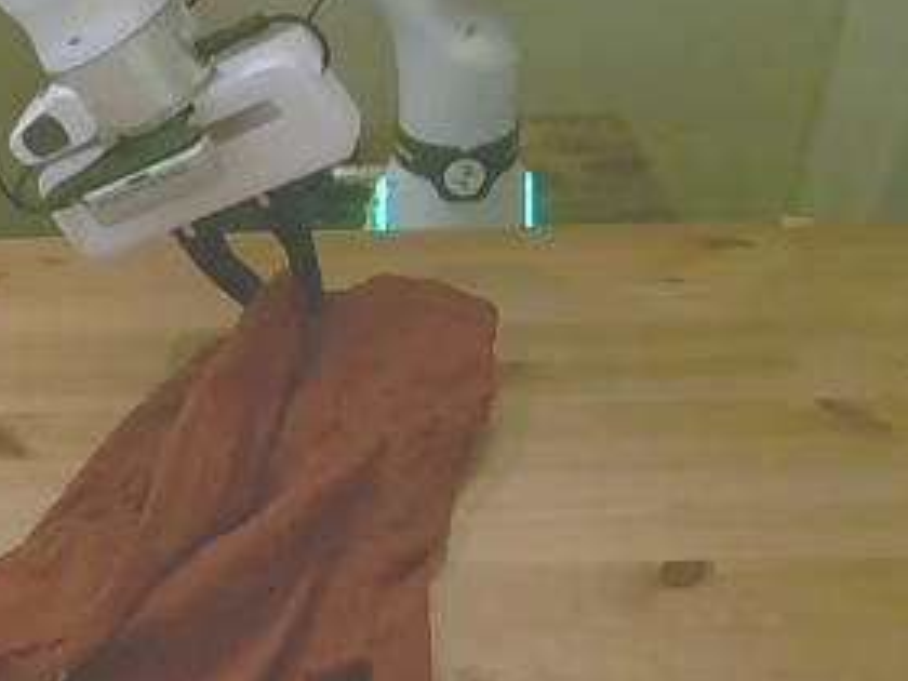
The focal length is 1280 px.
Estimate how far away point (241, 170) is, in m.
0.748
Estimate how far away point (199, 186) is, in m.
0.761
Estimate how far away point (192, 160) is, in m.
0.751
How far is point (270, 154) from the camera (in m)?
0.737
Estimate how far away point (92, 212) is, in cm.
78.9
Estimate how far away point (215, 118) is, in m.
0.732
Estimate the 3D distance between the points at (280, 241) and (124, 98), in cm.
14.0
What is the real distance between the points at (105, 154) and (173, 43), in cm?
8.5
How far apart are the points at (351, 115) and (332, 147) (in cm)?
2.4
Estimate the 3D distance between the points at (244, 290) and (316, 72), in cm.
16.0
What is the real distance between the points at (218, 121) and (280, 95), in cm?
4.3
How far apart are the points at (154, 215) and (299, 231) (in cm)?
9.1
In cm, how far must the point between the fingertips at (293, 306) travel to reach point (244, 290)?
3.6
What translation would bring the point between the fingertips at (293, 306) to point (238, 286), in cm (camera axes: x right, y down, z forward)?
-3.5, -1.2, -1.6
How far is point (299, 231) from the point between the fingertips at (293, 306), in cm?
5.8
